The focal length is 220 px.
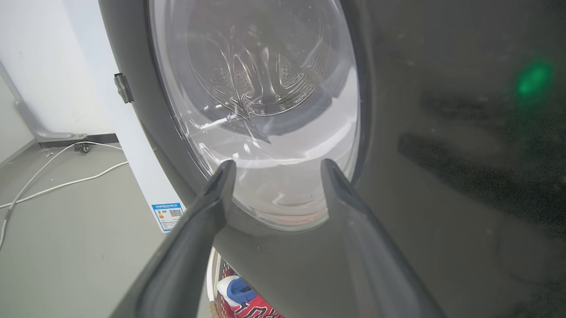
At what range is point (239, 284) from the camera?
364 mm

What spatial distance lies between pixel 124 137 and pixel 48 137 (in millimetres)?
892

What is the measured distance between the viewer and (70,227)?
0.64m

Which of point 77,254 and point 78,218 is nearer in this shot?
point 77,254

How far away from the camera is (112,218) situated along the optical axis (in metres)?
0.67

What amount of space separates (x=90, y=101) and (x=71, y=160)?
27.5 centimetres

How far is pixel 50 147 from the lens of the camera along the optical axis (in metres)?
0.96

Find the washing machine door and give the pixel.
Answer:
(265,111)

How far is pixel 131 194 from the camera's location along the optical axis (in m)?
0.76

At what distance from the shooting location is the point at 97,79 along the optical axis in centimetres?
35.2

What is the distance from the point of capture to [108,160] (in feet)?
3.02

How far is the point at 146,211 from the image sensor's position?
2.273ft

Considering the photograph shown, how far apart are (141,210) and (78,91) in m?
0.63

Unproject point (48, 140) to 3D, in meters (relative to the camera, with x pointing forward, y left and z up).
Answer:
(0.925, 1.059, 0.058)

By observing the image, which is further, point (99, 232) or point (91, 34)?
point (99, 232)

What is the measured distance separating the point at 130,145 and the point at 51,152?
36.53 inches

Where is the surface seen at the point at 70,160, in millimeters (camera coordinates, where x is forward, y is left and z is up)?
(917, 934, -31)

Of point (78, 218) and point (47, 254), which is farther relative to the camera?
point (78, 218)
